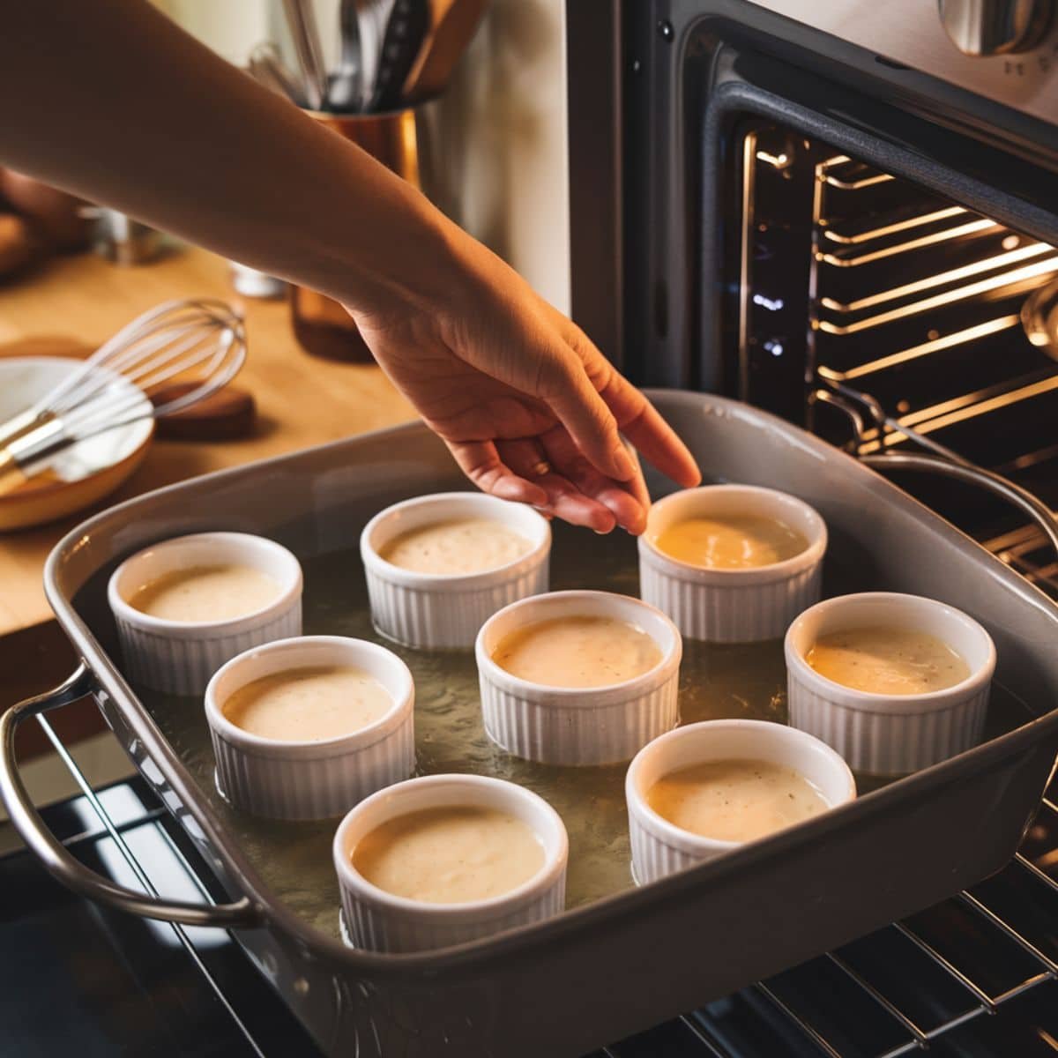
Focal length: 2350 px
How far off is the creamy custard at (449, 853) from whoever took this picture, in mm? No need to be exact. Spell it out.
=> nine hundred twenty millimetres
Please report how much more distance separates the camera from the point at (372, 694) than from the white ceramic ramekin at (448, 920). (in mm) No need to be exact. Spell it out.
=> one hundred fifty-one millimetres
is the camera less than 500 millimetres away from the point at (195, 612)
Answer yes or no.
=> no
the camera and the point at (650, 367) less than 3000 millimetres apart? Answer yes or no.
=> yes
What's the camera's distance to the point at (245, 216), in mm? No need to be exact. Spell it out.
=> eight hundred ninety millimetres
